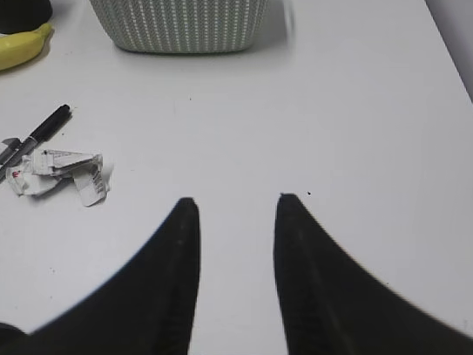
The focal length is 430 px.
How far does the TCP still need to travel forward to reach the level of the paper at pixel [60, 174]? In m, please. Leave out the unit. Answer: 0.226
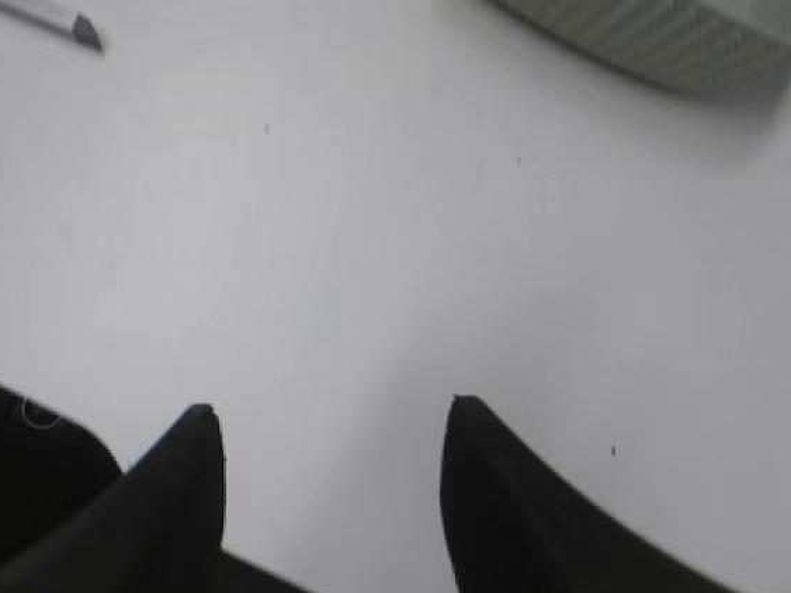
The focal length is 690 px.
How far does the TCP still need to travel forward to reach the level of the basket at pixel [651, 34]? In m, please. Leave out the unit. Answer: 0.222
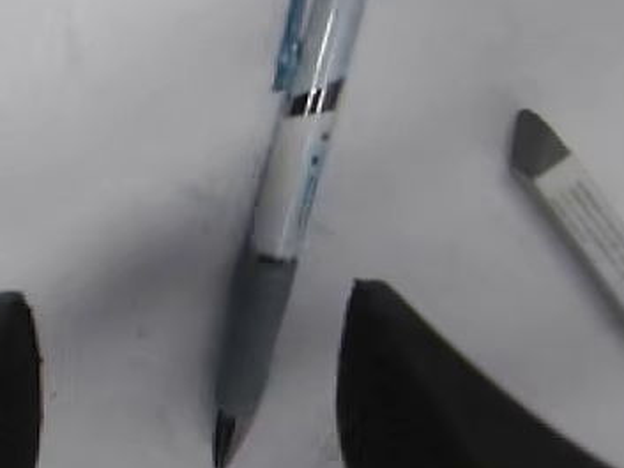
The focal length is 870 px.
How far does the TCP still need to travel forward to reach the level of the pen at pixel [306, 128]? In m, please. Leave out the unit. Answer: 0.061
